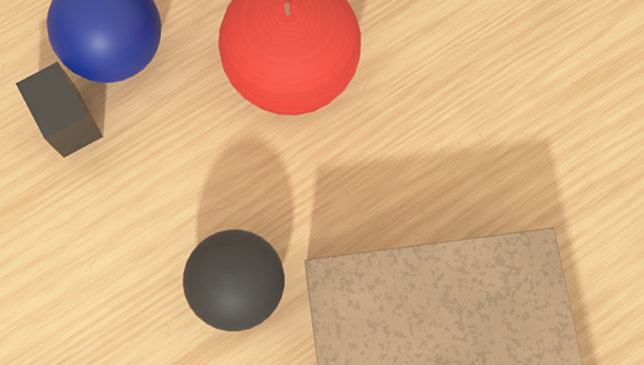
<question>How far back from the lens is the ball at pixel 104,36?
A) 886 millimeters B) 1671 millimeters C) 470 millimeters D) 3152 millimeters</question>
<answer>C</answer>
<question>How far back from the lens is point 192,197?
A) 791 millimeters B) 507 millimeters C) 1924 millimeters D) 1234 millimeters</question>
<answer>B</answer>
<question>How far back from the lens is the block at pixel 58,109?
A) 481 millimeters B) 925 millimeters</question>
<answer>A</answer>
